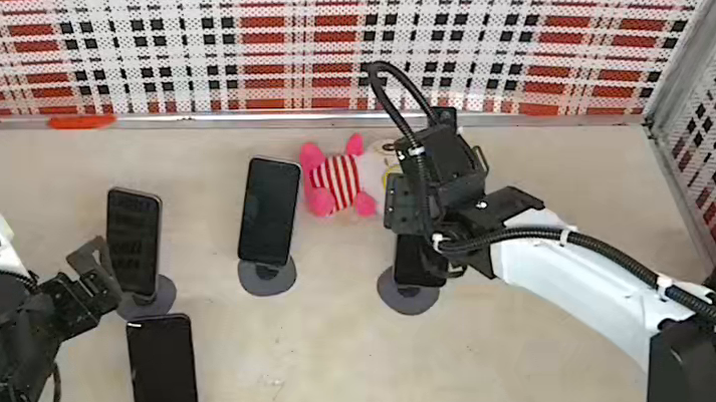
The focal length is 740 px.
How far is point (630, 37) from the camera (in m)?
1.16
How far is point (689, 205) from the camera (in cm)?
117.9
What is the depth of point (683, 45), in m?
1.16
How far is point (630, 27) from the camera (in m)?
1.15
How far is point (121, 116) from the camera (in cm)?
129.1
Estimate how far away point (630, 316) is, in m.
0.53
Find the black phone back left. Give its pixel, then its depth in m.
(135, 218), 0.924 m
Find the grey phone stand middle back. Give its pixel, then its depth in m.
(257, 278), 1.038 m
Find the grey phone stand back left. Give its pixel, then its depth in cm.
(162, 304), 101.3 cm
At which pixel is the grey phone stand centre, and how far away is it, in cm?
(409, 299), 101.8 cm
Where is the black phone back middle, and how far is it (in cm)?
(271, 193), 94.6 cm
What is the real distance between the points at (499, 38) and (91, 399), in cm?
82.0
